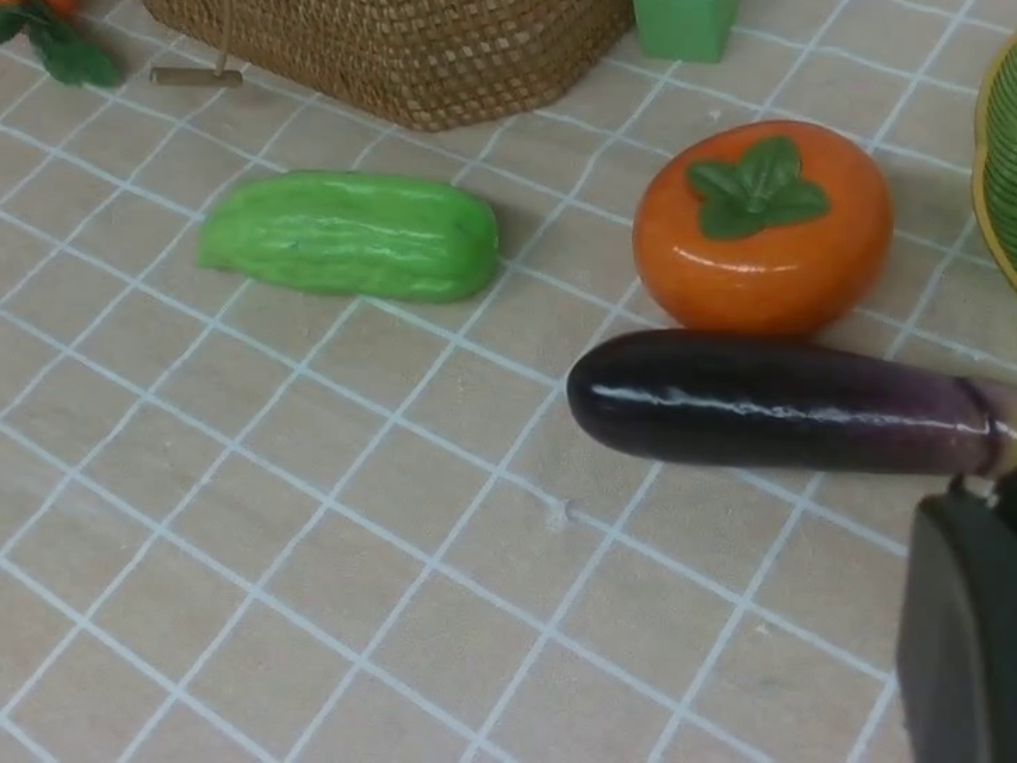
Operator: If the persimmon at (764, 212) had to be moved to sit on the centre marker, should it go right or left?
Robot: Left
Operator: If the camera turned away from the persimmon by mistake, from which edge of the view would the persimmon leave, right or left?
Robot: Right
